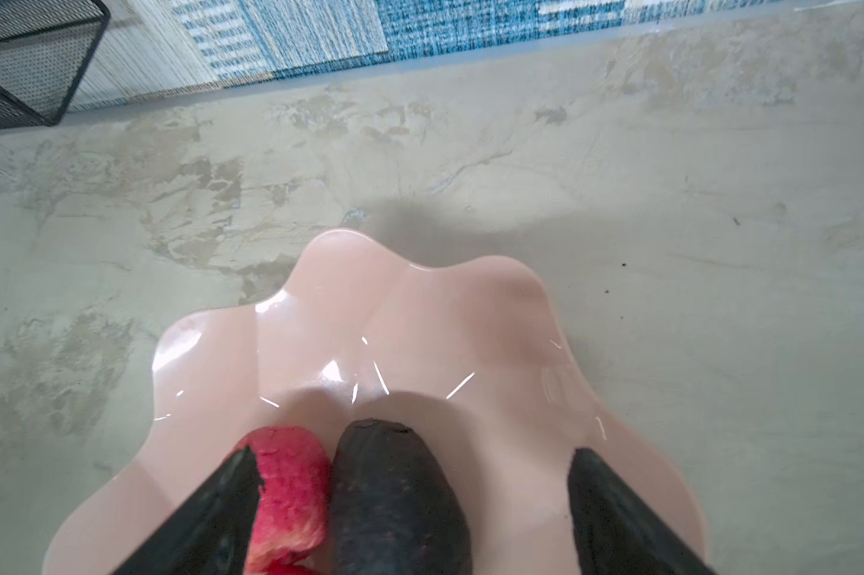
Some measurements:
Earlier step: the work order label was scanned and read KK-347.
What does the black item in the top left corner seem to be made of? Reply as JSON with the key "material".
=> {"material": "metal mesh"}
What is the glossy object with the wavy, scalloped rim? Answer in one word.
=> Bowl
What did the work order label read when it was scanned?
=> The work order label read KK-347.
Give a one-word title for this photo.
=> Tabletop
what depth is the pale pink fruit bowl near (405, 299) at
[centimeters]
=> The pale pink fruit bowl near (405, 299) sits about 21.5 centimetres away.
